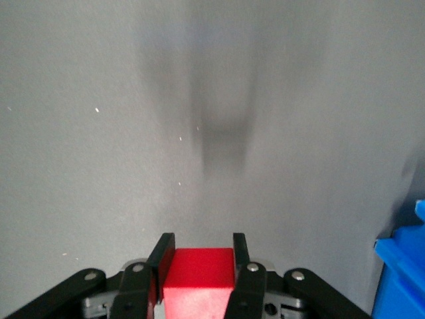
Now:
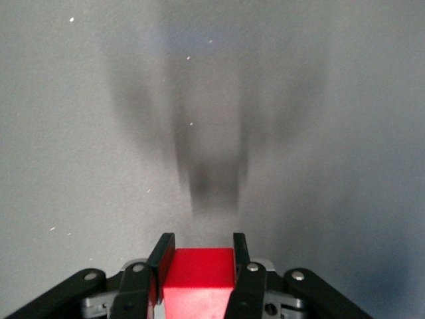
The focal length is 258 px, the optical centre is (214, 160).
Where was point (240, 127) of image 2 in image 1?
[216, 188]
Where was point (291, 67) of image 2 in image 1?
[257, 149]
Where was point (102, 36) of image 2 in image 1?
[117, 122]
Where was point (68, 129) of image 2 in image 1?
[85, 184]
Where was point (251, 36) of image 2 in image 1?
[227, 127]
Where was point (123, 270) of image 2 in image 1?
on the gripper
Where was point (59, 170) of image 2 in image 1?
[75, 212]
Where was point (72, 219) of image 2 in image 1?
[81, 248]
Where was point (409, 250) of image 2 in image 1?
[346, 284]
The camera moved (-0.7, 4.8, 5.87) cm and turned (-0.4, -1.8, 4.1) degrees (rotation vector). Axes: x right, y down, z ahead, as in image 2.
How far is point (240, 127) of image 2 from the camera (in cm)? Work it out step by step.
Same point in image 1: (216, 188)
Lens distortion: small
Without the rotation = (216, 188) rotated by (0.4, 1.8, -4.1) degrees = (226, 186)
Parallax in y = 186 − 127 = 59 px
Pixels from centre = 186 − 160 = 26 px
Depth = (focal length × move down − pixels from centre × move ahead) / parallax = (258 × 4.8 − 26 × 5.87) / 59 = (1238.4 − 152.62) / 59 = 1085.78 / 59 = 18.4 cm
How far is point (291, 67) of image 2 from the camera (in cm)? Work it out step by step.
Same point in image 1: (257, 149)
Lens distortion: small
Without the rotation = (257, 149) rotated by (0.4, 1.8, -4.1) degrees = (264, 144)
Parallax in y = 144 − 67 = 77 px
Pixels from centre = 144 − 160 = -16 px
Depth = (focal length × move down − pixels from centre × move ahead) / parallax = (258 × 4.8 − (-16) × 5.87) / 77 = (1238.4 − (-93.92)) / 77 = 1332.32 / 77 = 17.3 cm
